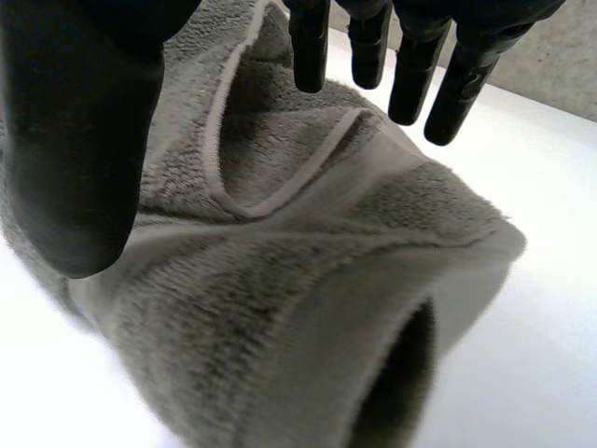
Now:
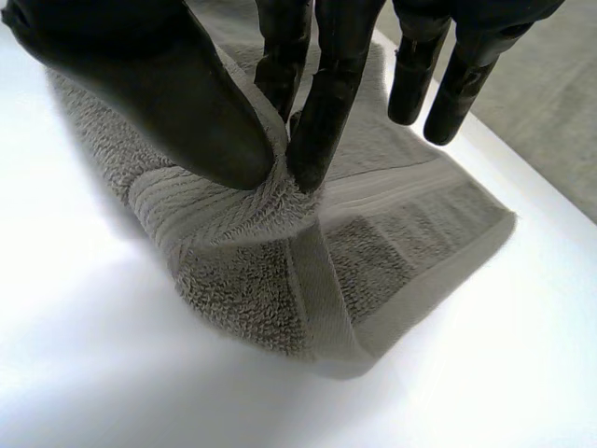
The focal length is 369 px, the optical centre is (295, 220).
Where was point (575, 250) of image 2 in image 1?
[577, 147]
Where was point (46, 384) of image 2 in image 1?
out of view
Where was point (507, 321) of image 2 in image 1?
[571, 240]
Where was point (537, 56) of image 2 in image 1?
out of view
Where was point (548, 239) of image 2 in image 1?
[551, 147]
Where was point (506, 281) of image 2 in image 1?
[546, 204]
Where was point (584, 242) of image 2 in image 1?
[578, 135]
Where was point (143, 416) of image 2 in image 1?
out of view
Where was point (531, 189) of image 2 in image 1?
[509, 108]
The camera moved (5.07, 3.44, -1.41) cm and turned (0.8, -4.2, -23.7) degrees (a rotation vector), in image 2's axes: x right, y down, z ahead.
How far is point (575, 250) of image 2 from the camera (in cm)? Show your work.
Match in image 1: (577, 147)
Lens distortion: small
Corrected for the turn = (577, 147) rotated by (-0.8, 4.2, 23.7) degrees = (627, 280)
Disparity in x = 627 - 575 = 52 px
Pixels from centre = 627 - 295 = 332 px
Depth = (focal length * move right - pixels from centre * move ahead) / disparity = (369 * 5.07 - 332 * (-1.41)) / 52 = (1870.83 - (-468.12)) / 52 = 2338.95 / 52 = 45.0 cm
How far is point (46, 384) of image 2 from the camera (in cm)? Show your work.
Match in image 1: out of view, so can't triangulate
Depth by eye: about 16.1 cm
